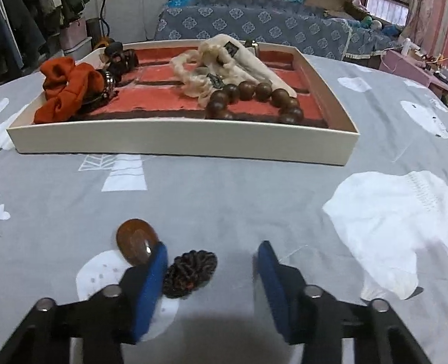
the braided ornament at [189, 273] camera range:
11.0 centimeters
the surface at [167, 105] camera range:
23.7 centimeters
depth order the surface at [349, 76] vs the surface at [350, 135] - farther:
The surface at [349, 76]
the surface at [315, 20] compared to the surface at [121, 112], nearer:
The surface at [121, 112]
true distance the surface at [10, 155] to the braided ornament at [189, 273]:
24.0 centimeters
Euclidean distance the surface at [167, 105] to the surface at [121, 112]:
5.0 centimeters
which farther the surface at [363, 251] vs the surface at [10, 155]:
The surface at [10, 155]
